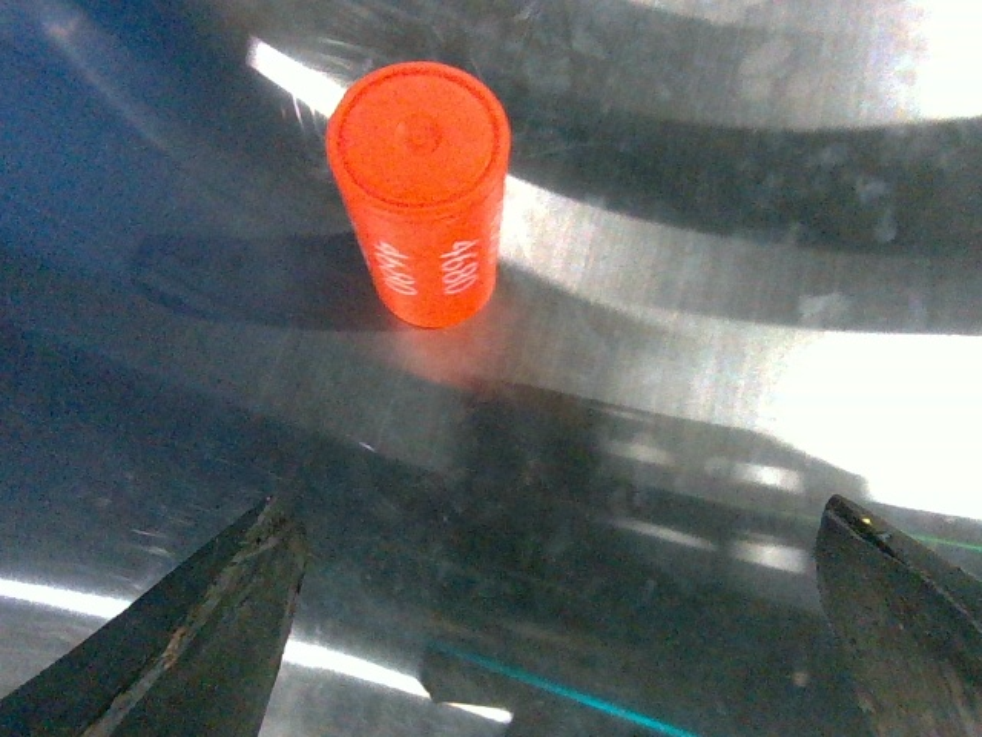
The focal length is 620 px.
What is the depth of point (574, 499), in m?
0.224
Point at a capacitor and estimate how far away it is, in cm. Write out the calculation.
Pixel: (418, 191)
Edges: (351, 222), (509, 161)
Apparent span = sqrt((509 - 351)^2 + (222 - 161)^2) = 169 px
True span ≈ 4.8 cm
Depth = focal length * true span / apparent span = 620 * 4.8 / 169 = 17.6 cm
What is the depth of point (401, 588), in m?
0.213
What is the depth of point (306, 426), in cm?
22.5
